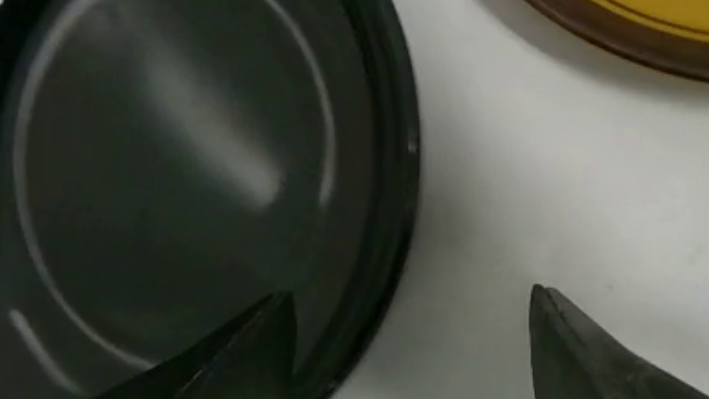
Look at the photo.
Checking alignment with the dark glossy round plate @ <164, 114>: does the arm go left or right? left
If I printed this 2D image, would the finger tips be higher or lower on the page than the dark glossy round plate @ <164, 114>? lower
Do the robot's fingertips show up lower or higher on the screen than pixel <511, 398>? higher
